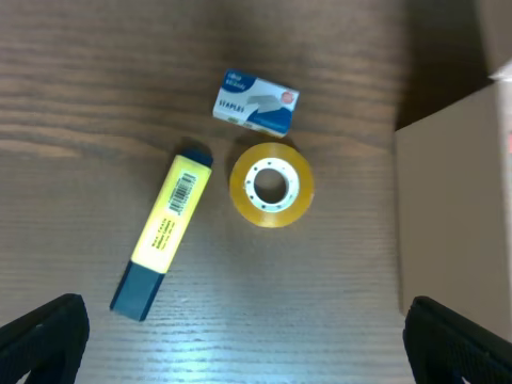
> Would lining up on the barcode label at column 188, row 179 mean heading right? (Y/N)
N.
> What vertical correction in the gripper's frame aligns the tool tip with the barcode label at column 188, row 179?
Go 0.8 inches down.
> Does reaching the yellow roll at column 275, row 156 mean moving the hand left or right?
The yellow roll at column 275, row 156? right.
